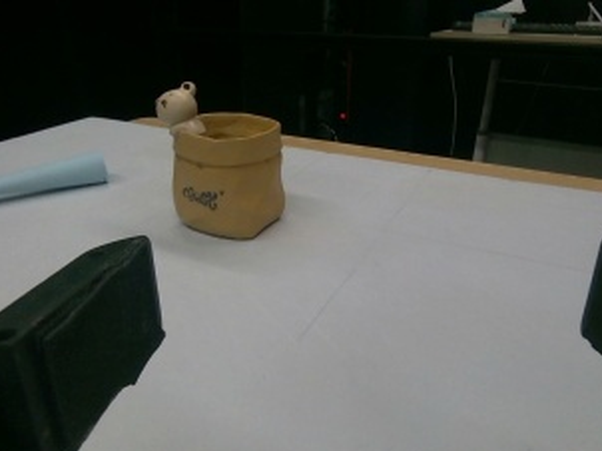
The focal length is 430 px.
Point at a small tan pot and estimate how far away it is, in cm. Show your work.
Pixel: (228, 174)
Edges: (174, 175), (280, 175)
Size in the image = 280 - 174 = 106 px
True size: about 7.6 cm
Depth = focal length * true size / size in the image = 430 * 7.6 / 106 = 30.8 cm
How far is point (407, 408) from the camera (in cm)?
18.7
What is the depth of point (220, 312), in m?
0.24
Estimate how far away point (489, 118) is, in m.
1.64
